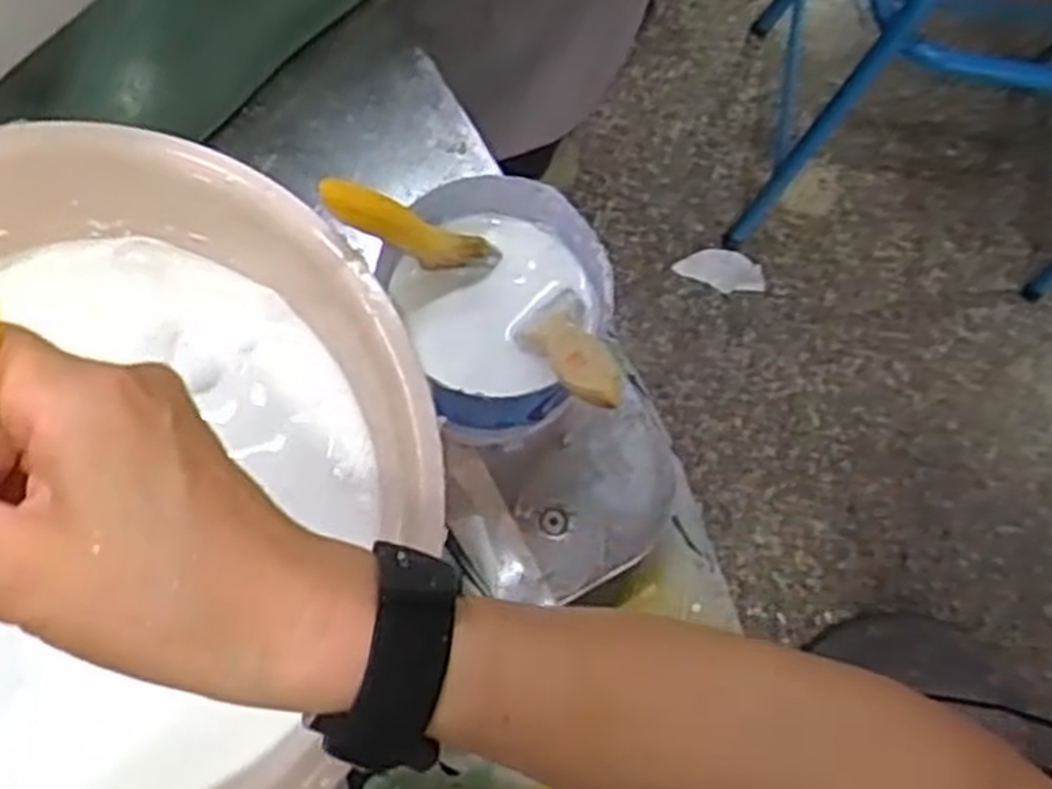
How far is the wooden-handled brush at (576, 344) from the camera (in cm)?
41.3
